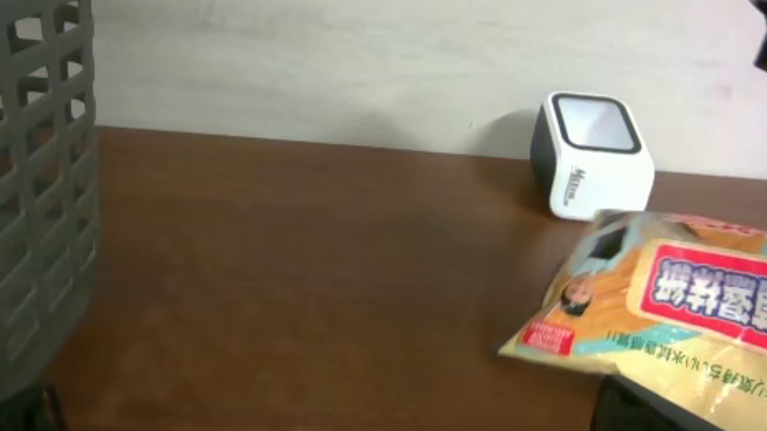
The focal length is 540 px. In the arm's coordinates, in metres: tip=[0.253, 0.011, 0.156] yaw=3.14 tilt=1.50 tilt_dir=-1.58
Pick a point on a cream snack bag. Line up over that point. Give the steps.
Cream snack bag: pixel (686, 309)
Where the gripper would land: below the picture
Offset right in the picture: about 0.196 m
Offset up in the picture: about 0.156 m
Picture right, in the arm's axes = (cos(yaw), sin(yaw)) = (cos(3.14), sin(3.14)) = (-1.000, 0.002)
Picture up, in the arm's axes = (-sin(yaw), cos(yaw)) = (-0.002, -1.000)
Move = offset right * picture right + offset up * picture up = 0.196 * (-1.000, 0.002) + 0.156 * (-0.002, -1.000) = (-0.196, -0.156) m
New position = tip + move = (0.253, 0.011) + (-0.196, -0.156) = (0.057, -0.145) m
Distance to move = sqrt((-0.196)^2 + (-0.156)^2) = 0.251 m
Lined up to begin with (within 0.02 m)? 0.251 >= 0.02, so no
